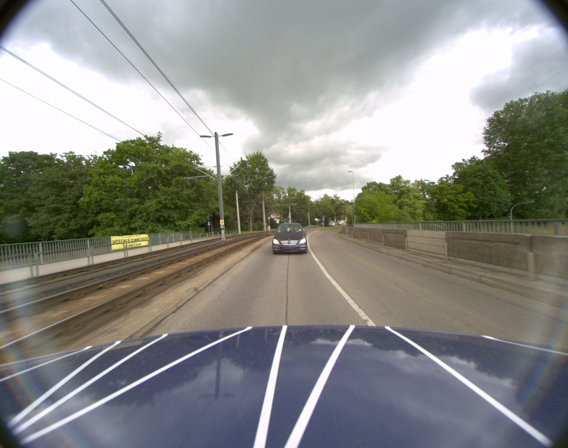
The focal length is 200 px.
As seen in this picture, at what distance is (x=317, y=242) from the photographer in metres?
14.5

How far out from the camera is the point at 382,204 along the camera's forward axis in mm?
32819

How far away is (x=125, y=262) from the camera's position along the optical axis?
982 centimetres

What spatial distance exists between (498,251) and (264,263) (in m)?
7.02

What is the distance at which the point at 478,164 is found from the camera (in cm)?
5264

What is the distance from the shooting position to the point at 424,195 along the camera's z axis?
50386 millimetres

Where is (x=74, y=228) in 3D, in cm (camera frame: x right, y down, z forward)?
(-2946, 31, 2789)

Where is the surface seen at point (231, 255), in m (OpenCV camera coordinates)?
(-2.84, 1.55, 10.63)

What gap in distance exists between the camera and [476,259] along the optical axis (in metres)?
5.14

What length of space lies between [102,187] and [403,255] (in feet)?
105

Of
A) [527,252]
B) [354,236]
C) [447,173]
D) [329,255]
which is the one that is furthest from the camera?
[447,173]

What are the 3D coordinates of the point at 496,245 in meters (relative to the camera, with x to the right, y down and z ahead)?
(4.87, 0.46, 4.60)

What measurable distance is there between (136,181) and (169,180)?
354 centimetres

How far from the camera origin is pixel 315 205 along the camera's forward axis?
78.9 metres

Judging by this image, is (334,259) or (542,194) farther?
(542,194)

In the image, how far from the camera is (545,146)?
5031cm

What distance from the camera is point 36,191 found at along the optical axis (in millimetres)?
27847

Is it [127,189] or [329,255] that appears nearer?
[329,255]

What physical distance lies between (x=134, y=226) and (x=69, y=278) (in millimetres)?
19025

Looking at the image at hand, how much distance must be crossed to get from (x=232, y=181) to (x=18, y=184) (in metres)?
33.6

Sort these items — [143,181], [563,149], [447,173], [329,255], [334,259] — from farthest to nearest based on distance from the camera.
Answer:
[447,173]
[563,149]
[143,181]
[329,255]
[334,259]

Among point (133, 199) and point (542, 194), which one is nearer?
point (133, 199)

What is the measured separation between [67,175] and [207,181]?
19570mm
